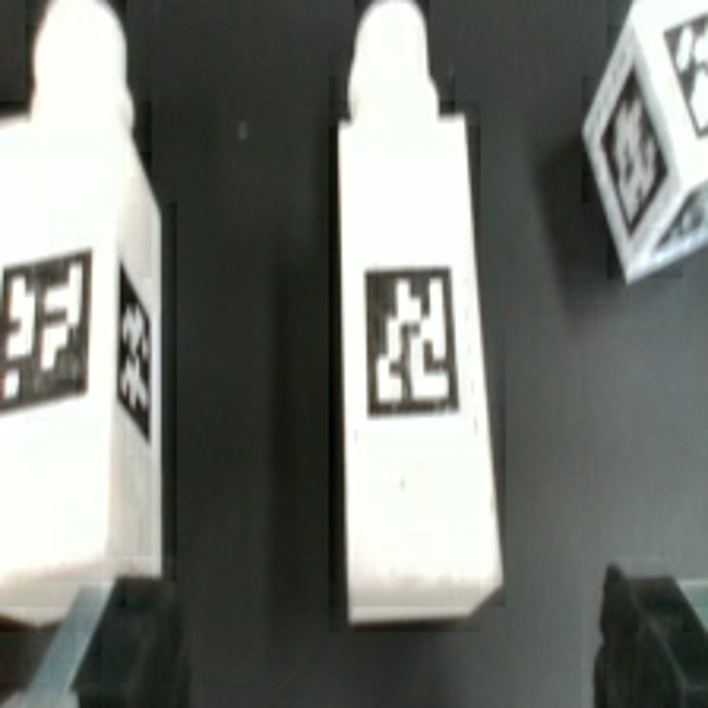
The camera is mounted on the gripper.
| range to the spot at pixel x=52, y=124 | 12.0 centimetres |
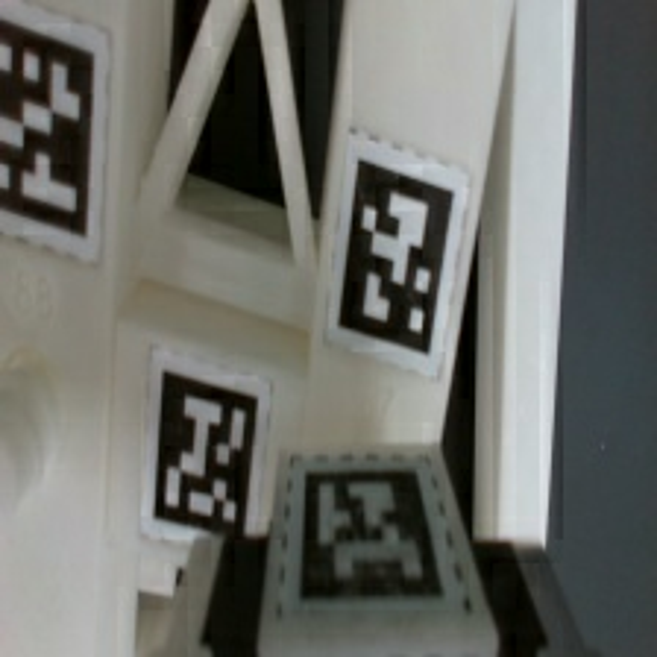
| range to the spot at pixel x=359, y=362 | 9.8 centimetres |
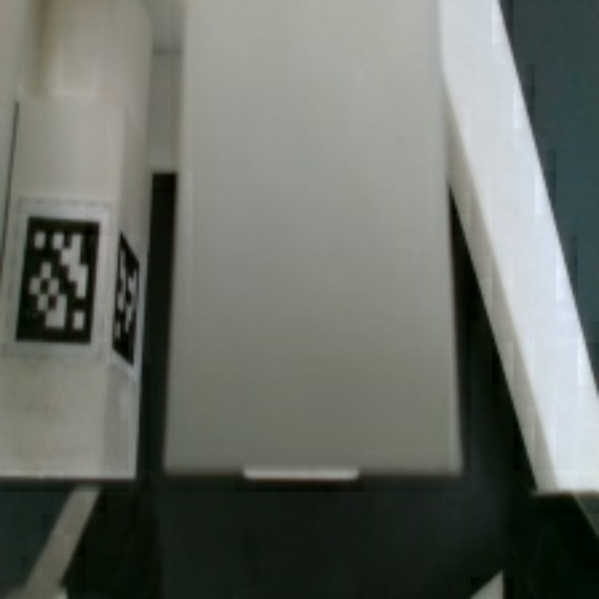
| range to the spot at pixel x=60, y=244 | 11.2 centimetres |
